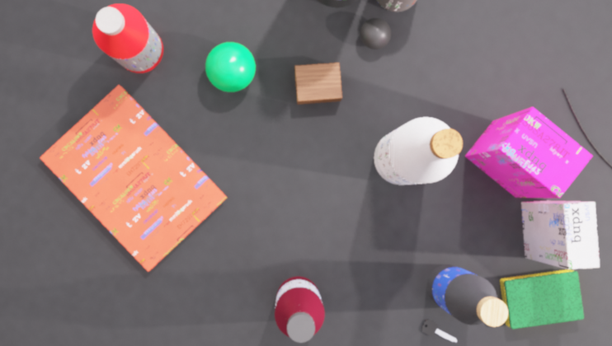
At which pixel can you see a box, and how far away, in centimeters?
(561, 233), 88.6 centimeters

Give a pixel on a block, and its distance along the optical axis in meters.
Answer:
[317,83], 0.996 meters

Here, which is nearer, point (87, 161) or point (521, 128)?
point (521, 128)

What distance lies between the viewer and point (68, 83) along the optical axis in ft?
3.351

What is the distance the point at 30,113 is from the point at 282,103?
34.7 cm

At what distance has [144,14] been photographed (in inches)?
40.42

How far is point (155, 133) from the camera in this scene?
1007 mm

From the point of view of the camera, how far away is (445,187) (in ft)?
3.380

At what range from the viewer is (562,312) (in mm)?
1003

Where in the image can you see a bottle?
(466, 296)

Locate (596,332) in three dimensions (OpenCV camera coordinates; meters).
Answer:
(0.410, 0.225, 1.030)

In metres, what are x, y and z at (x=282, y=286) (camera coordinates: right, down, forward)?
(-0.031, 0.152, 0.984)

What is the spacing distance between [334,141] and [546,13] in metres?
0.354

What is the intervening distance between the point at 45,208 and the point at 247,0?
401 millimetres

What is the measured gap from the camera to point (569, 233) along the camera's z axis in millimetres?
871

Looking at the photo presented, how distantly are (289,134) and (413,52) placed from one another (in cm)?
21.1

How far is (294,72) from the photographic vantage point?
1.022 m

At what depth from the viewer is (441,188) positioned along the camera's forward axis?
1.030 metres
